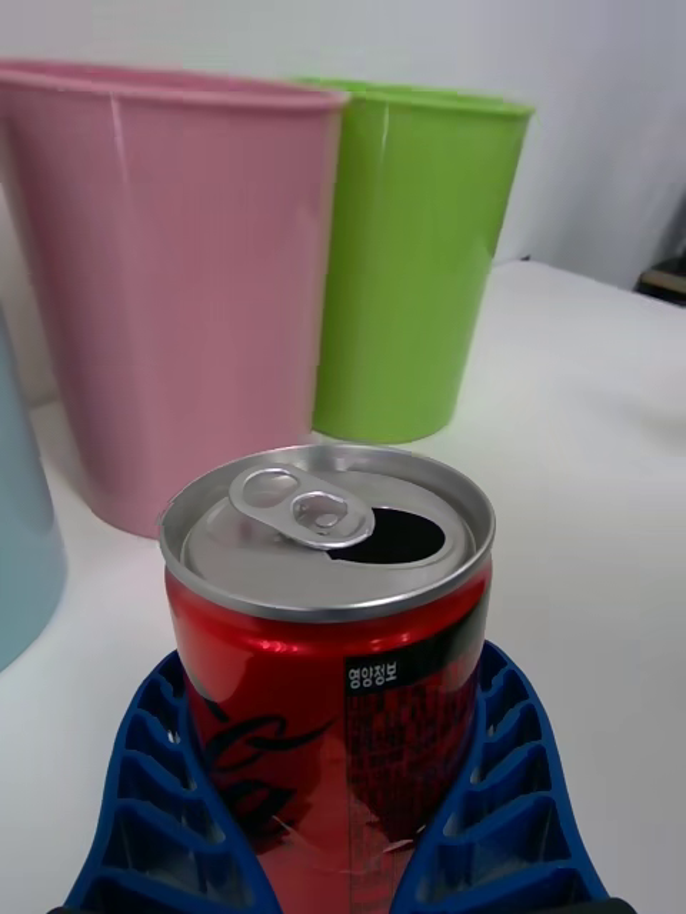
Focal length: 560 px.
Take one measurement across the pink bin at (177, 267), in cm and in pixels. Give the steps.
Physical span ≈ 26.3 cm
Edges: (141, 533), (173, 71)
Span in pixels = √((173 − 141)² + (533 − 71)²) = 463 px
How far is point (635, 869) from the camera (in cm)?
20.8
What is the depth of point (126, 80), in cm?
30.2
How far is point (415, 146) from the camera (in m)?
0.310
